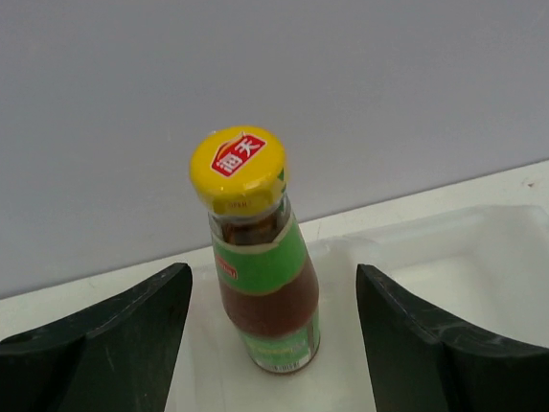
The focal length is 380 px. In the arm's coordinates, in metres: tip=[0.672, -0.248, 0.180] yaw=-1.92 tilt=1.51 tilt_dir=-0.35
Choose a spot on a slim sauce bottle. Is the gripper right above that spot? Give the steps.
Slim sauce bottle: at (262, 257)
Spot straight below the gripper: (271, 273)
Offset right in the picture ≈ -0.003 m
Offset up in the picture ≈ 0.001 m
Picture right, in the arm's axes = (cos(yaw), sin(yaw)) = (cos(-1.92), sin(-1.92)) = (-0.342, -0.940)
Picture up, in the arm's axes = (-sin(yaw), cos(yaw)) = (0.940, -0.342)
Move = offset right · picture right + offset up · picture up = -0.003 · (-0.342, -0.940) + 0.001 · (0.940, -0.342) = (0.002, 0.002) m
Target = tip + move = (0.672, -0.248) + (0.002, 0.002) = (0.674, -0.246) m
Length of the move = √(0.002² + 0.002²) = 0.003 m
Lined up (within 0.02 m)? 0.003 < 0.02, so yes
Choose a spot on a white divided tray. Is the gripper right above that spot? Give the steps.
White divided tray: at (522, 238)
Spot straight below the gripper: (271, 273)
Offset right in the picture ≈ 0.161 m
Offset up in the picture ≈ 0.068 m
Picture right, in the arm's axes = (cos(yaw), sin(yaw)) = (cos(-1.92), sin(-1.92)) = (-0.342, -0.940)
Picture up, in the arm's axes = (-sin(yaw), cos(yaw)) = (0.940, -0.342)
Move = offset right · picture right + offset up · picture up = 0.161 · (-0.342, -0.940) + 0.068 · (0.940, -0.342) = (0.009, -0.175) m
Target = tip + move = (0.672, -0.248) + (0.009, -0.175) = (0.681, -0.423) m
Length of the move = √(0.009² + (-0.175)²) = 0.175 m
Lined up (within 0.02 m)? 0.175 ≥ 0.02, so no
